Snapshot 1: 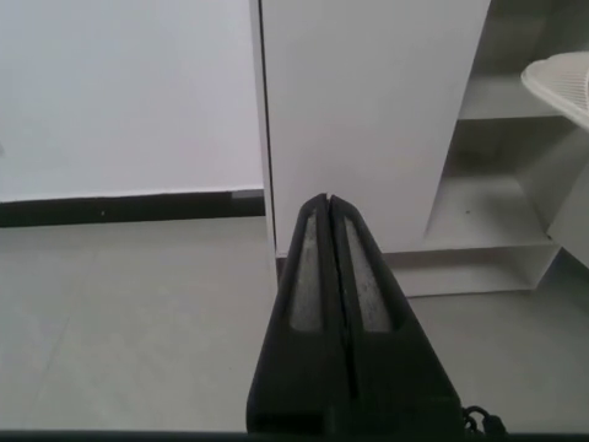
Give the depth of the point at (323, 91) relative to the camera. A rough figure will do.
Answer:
Around 38cm
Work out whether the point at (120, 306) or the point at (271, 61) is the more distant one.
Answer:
The point at (120, 306)
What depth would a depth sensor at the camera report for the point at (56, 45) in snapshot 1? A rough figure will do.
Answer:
Around 55cm
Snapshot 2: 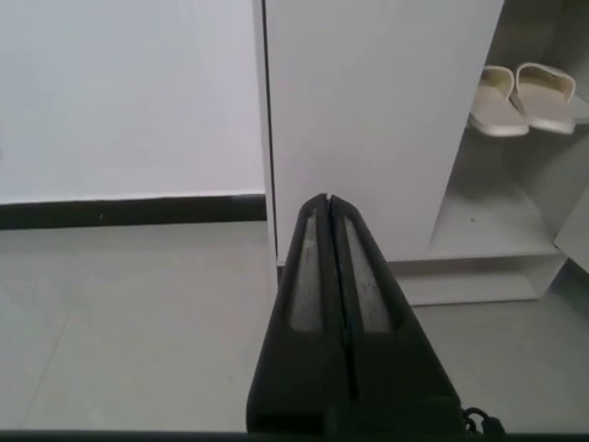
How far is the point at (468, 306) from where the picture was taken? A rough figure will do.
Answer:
Around 61cm
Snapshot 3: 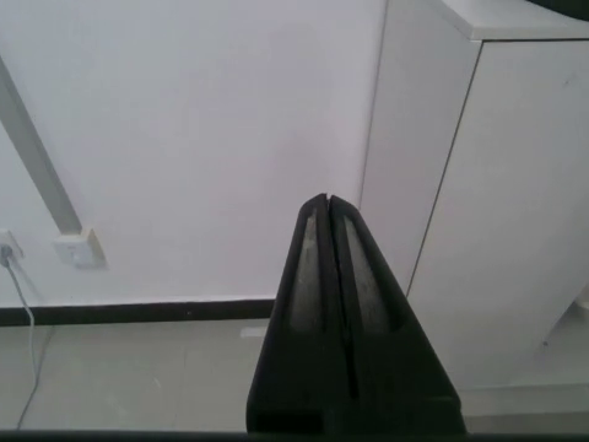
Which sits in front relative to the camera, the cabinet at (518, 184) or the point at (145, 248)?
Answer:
The cabinet at (518, 184)
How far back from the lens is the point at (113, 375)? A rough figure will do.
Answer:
Around 71cm
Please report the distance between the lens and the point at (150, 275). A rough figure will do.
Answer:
Around 71cm
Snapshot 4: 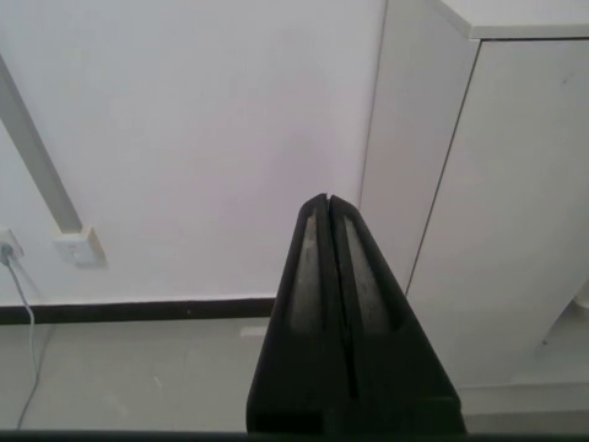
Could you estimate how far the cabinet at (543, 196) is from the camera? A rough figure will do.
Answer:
Around 34cm
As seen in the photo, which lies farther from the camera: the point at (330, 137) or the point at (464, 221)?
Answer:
The point at (330, 137)
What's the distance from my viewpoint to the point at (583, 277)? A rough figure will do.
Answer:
Around 43cm
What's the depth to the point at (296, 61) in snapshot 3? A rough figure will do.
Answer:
Around 49cm
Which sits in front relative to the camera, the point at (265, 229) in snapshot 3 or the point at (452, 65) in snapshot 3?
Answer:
The point at (452, 65) in snapshot 3
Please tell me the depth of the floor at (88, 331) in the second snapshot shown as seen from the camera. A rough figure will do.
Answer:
Around 57cm
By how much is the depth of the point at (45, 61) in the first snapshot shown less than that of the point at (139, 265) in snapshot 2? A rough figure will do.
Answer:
10cm
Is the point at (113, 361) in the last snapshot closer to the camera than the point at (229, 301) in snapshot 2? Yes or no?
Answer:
No
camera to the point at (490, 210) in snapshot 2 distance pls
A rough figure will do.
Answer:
Around 58cm
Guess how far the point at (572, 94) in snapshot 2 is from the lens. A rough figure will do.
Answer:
Around 46cm
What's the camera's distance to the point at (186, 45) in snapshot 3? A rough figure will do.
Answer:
Around 47cm
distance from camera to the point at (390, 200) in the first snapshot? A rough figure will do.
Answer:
Around 48cm
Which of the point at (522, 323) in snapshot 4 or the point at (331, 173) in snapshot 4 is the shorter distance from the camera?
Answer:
The point at (522, 323) in snapshot 4
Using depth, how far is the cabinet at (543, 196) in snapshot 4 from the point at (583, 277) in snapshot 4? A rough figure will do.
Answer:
Around 15cm
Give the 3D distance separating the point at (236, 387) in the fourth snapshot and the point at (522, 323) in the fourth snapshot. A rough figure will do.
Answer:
Around 47cm
